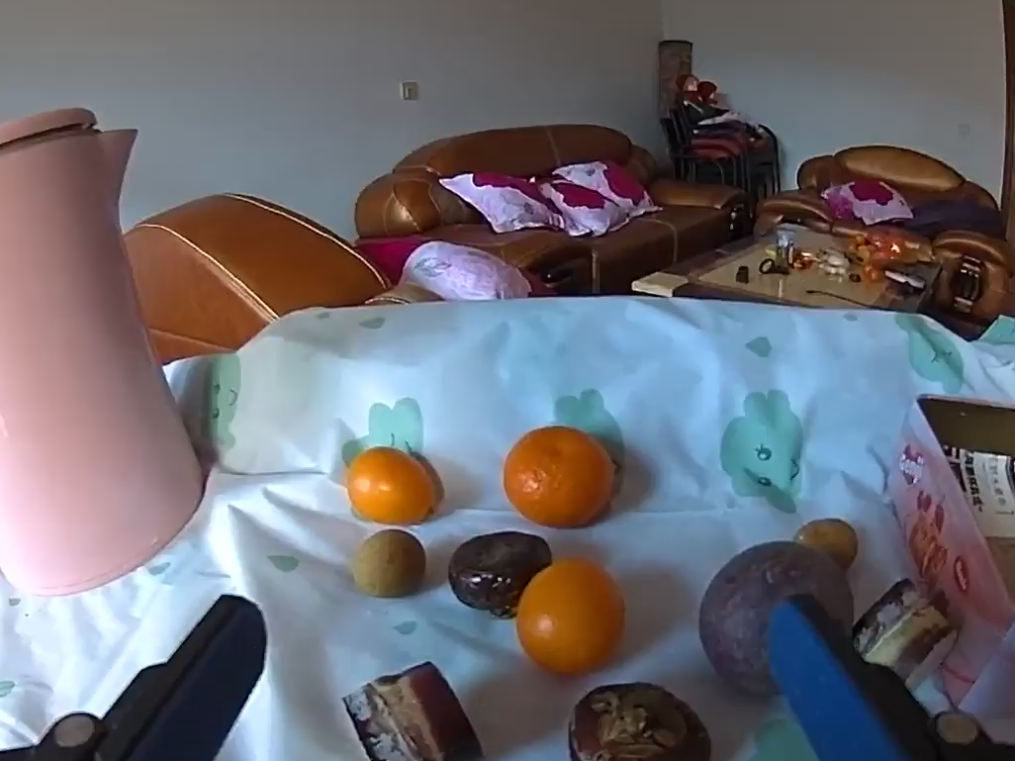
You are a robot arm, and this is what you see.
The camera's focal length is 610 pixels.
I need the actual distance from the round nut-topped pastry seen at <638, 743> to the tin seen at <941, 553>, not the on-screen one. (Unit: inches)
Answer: 5.6 inches.
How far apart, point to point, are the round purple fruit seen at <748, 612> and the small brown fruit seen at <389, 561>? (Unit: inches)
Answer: 5.2 inches.
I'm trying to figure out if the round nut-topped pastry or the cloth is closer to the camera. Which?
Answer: The round nut-topped pastry.
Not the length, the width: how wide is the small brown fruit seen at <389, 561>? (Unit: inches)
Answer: 1.2 inches.
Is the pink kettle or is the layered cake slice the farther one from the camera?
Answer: The pink kettle.
